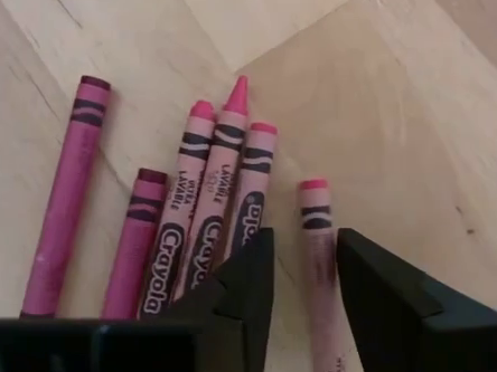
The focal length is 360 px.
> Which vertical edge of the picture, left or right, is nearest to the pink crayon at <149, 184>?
left
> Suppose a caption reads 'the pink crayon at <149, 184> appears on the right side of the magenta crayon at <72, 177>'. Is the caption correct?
yes
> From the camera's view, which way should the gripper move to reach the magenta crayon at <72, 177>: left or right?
left
